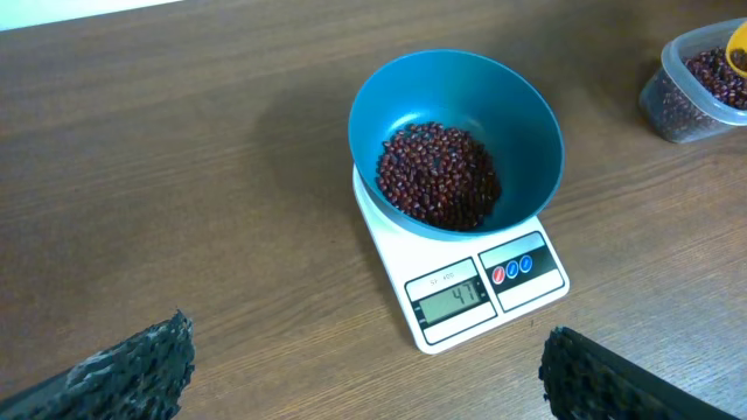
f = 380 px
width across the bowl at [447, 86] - 16.5 centimeters
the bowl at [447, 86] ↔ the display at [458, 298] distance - 19.2 centimeters
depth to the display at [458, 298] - 32.6 centimeters
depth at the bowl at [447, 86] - 35.1 centimeters
